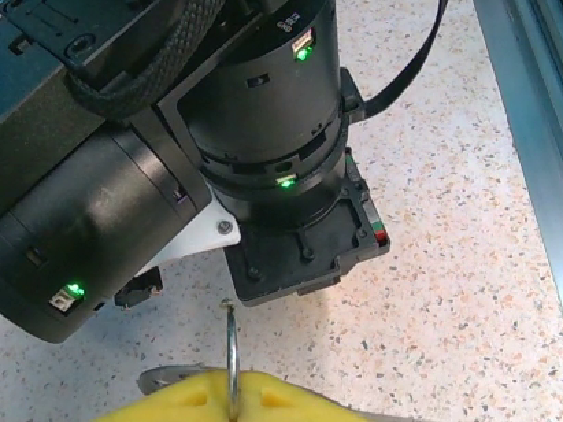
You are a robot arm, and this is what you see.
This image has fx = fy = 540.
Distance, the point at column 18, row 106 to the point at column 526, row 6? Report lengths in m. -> about 0.413 metres
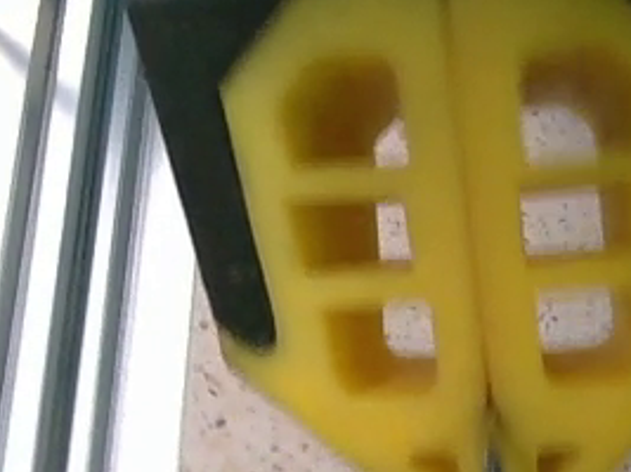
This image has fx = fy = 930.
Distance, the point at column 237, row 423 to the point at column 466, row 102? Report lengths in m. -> about 0.244 metres
